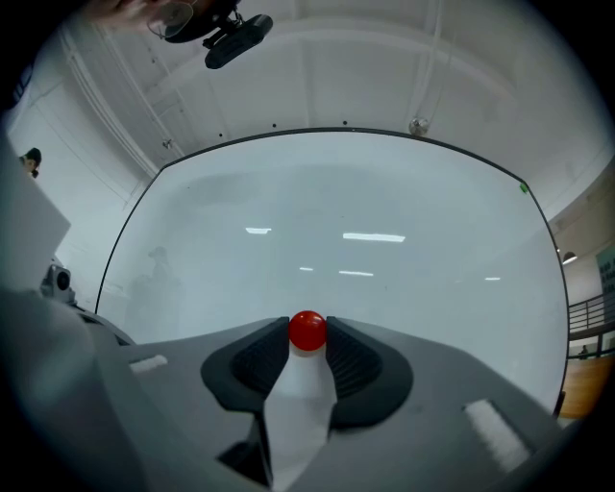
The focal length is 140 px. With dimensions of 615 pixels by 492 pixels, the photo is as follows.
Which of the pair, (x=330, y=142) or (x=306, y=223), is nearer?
(x=306, y=223)

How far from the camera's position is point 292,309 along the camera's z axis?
0.406ft

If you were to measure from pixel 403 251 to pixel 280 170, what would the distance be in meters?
0.197

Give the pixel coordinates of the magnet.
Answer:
(308, 331)

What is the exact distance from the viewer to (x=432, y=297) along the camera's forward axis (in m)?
0.109

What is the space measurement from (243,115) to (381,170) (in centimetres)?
249.0

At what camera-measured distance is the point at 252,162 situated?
8.95 inches

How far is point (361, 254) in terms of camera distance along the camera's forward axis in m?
0.137

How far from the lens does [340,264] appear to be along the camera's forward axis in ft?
0.445

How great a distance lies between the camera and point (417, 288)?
4.51 inches

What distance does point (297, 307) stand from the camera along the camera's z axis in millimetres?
124

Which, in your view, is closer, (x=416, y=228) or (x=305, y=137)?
(x=416, y=228)

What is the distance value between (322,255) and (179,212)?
263 millimetres

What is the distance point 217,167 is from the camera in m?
0.244

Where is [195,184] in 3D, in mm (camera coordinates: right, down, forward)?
(-224, -120, 235)

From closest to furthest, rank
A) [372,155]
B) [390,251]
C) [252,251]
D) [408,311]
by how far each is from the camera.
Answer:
[408,311] → [390,251] → [252,251] → [372,155]

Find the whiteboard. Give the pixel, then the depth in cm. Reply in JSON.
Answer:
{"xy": [365, 211], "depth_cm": 15.6}

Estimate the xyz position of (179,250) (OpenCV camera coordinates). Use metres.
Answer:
(-0.189, 0.009, 0.172)

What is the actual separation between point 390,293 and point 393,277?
1.6cm
